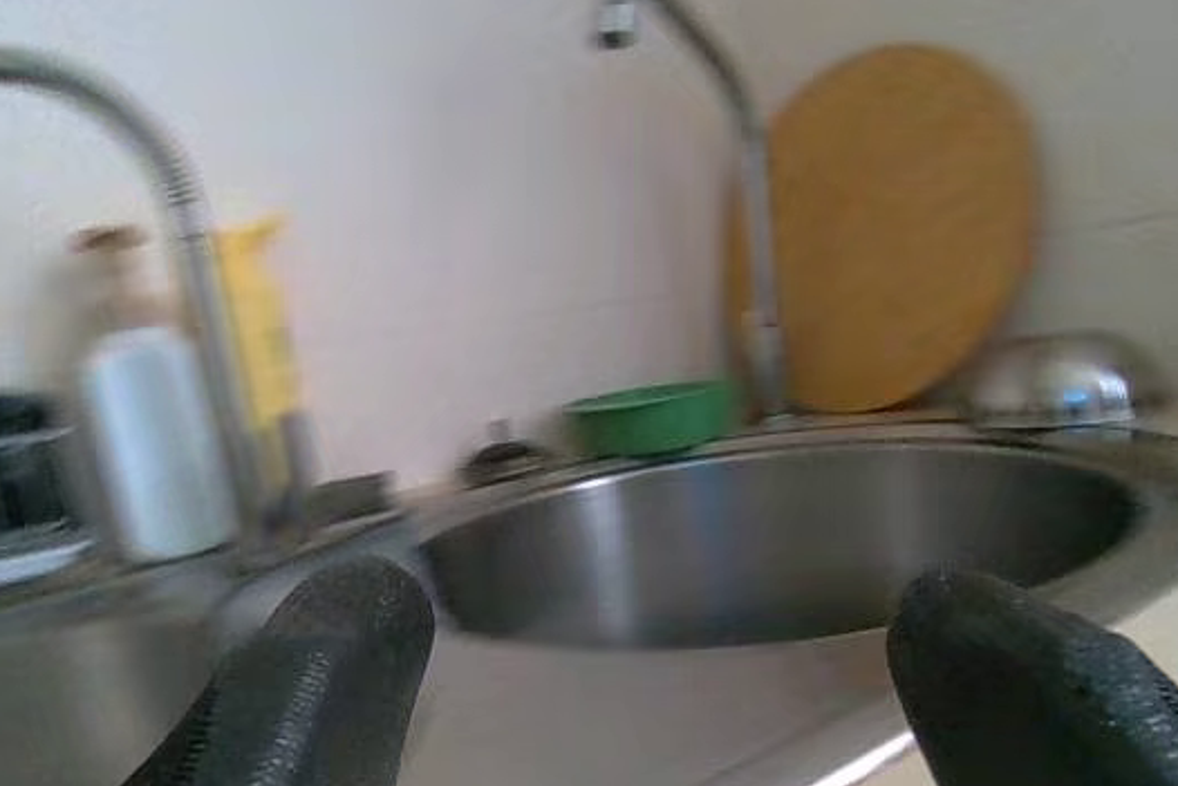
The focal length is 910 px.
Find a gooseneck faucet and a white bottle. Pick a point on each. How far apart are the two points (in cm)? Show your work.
Gooseneck faucet: pixel (769, 384), depth ≈ 78.2 cm
White bottle: pixel (153, 426), depth ≈ 52.2 cm
Gap in the image plane ≈ 40.5 cm
Depth gap = 78.2 − 52.2 = 26.0 cm
Straight-line distance = √(gap in the image plane² + depth gap²) = √(40.5² + 26.0²) = 48.1 cm
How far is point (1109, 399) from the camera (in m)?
0.562
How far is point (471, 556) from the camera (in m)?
0.578
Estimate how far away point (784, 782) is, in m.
0.202
